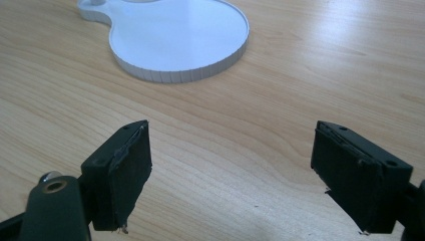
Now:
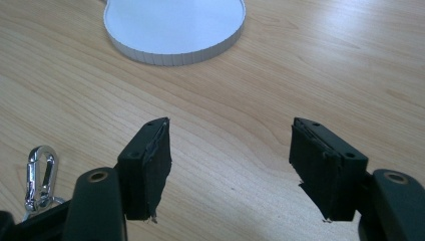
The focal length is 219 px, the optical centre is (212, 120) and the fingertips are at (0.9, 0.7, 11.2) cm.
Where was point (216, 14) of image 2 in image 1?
[220, 30]
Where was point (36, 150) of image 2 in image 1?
[45, 177]
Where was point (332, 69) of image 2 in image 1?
[342, 77]
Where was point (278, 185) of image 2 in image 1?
[303, 199]
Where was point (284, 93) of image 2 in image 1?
[297, 104]
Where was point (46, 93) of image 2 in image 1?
[53, 118]
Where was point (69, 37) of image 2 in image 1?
[75, 61]
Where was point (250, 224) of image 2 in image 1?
out of view
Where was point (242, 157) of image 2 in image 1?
[262, 171]
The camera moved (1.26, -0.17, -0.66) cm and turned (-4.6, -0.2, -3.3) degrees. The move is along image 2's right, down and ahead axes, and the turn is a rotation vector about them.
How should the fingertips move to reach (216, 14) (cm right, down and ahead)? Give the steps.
Match in image 1: (220, 30)
Lens distortion: small
Without the rotation = (220, 30) rotated by (4.6, 0.2, 3.3) degrees = (227, 9)
Shift in x = 227 - 216 = 11 px
Pixels from centre = 227 - 212 = 15 px
Depth = (focal length × move right - pixels from centre × move ahead) / shift = (219 × 1.26 - 15 × (-0.66)) / 11 = (275.94 - (-9.9)) / 11 = 285.84 / 11 = 26.0 cm
Right of the camera = (x - centre x) × depth / focal length = (216 - 212) × 26.0 / 219 = 0.5 cm
Down from the camera = (y - centre y) × depth / focal length = (14 - 120) × 26.0 / 219 = -12.6 cm
From the fingertips = (right, down, depth) - fingertips = (0.5, -12.6, 26.0) - (0.9, 0.7, 11.2) = (-0.4, -13.3, 14.8) cm
Is that point where the fingertips would close? no
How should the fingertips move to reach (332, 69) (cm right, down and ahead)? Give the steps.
Match in image 1: (342, 77)
Lens distortion: small
Without the rotation = (342, 77) rotated by (4.6, 0.2, 3.3) degrees = (348, 66)
Shift in x = 348 - 332 = 16 px
Pixels from centre = 348 - 212 = 136 px
Depth = (focal length × move right - pixels from centre × move ahead) / shift = (219 × 1.26 - 136 × (-0.66)) / 16 = (275.94 - (-89.76)) / 16 = 365.7 / 16 = 22.9 cm
Right of the camera ≈ 12.7 cm
Down from the camera ≈ -5.3 cm
From the fingertips = (right, down, depth) - fingertips = (12.7, -5.3, 22.9) - (0.9, 0.7, 11.2) = (11.8, -6.0, 11.7) cm
Is that point where the fingertips would close? no
